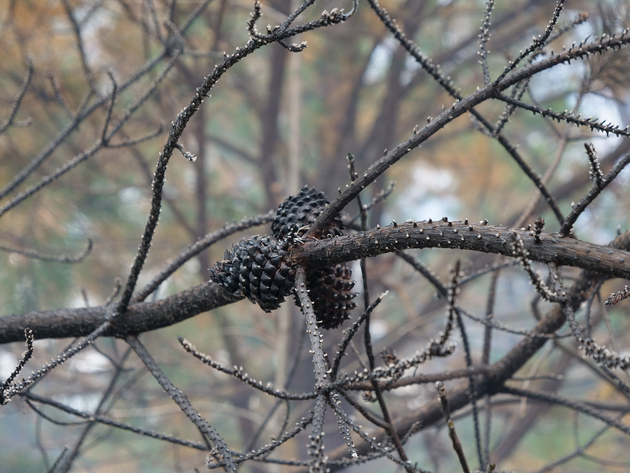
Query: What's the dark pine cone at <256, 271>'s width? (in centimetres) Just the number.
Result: 4.5
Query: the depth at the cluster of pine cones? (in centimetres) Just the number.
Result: 42.0
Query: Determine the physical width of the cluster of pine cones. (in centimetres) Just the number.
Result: 9.6
